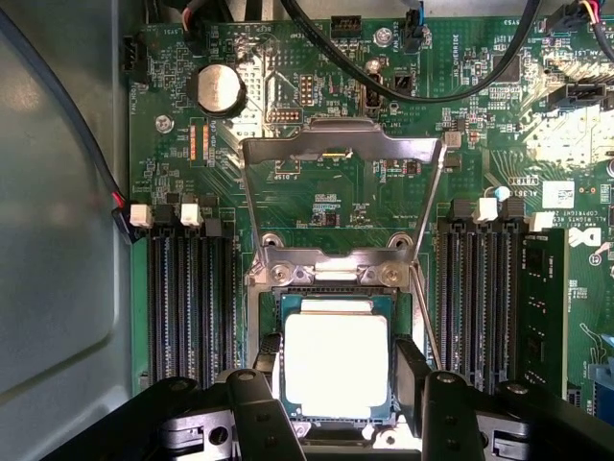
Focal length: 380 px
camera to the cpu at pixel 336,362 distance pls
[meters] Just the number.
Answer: 0.148
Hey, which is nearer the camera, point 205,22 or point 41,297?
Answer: point 41,297
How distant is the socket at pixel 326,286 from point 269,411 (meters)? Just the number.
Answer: 0.077
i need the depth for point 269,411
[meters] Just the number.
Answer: 0.085
